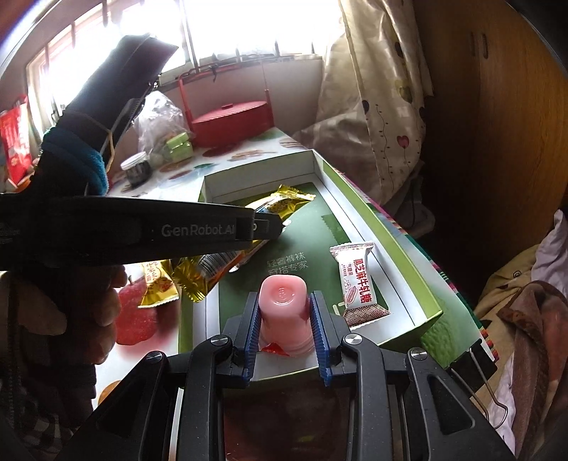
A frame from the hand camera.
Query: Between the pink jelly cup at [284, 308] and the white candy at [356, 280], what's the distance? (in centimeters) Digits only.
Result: 5.7
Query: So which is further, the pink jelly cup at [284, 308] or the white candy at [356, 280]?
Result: white candy
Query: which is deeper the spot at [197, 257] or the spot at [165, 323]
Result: spot at [165, 323]
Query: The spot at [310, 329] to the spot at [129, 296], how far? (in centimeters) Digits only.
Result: 18.4
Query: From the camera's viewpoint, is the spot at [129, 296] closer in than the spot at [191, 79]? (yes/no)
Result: yes
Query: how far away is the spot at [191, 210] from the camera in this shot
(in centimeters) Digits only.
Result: 6.4
